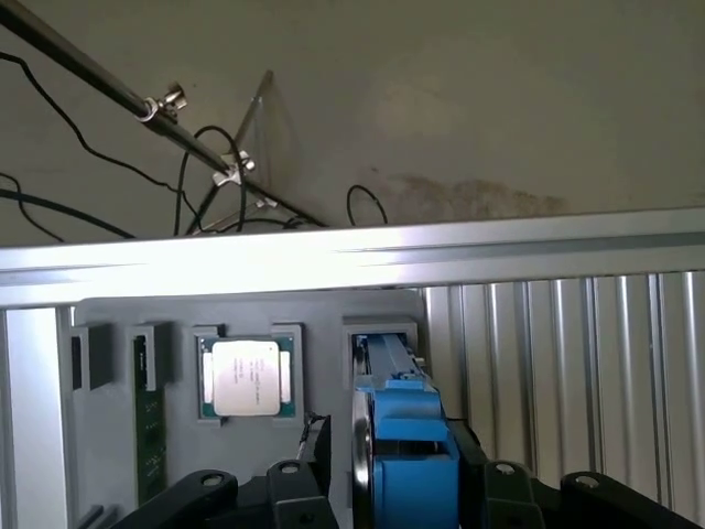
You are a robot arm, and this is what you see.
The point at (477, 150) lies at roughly 110.1 cm from the camera.
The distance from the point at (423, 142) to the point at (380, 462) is 108.4 cm.
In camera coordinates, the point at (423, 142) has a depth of 110.1 cm.
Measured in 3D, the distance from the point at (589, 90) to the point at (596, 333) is 108.1 cm.
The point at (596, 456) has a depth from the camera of 26.3 cm.
